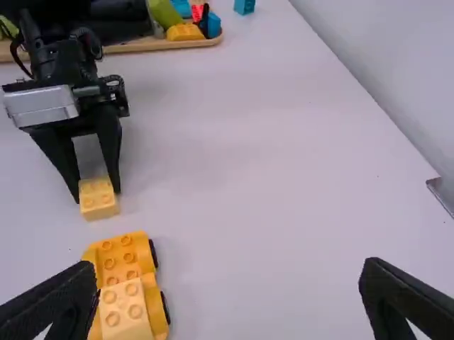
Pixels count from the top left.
[request] If someone looks at this photo as it is, which side, right or left, should they search for the toy tray at (147, 44)?
[reply] left
[request] If the paler yellow block at (98, 202) were pushed sideways toward the image's middle, would it go left or right?
[reply] right
